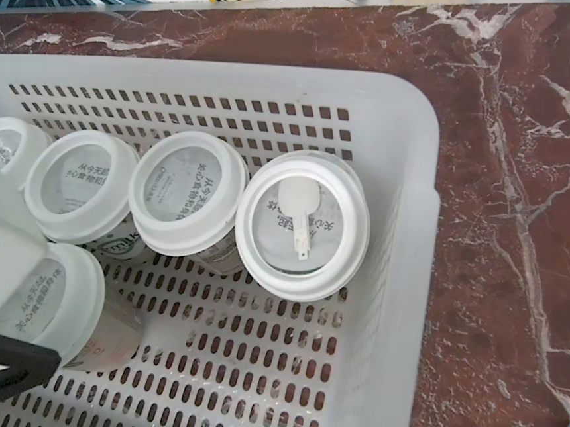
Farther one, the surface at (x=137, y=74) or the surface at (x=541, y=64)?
the surface at (x=541, y=64)
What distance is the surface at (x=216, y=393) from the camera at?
285mm
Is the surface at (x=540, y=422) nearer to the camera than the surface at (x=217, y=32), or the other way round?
the surface at (x=540, y=422)
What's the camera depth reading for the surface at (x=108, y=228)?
278mm
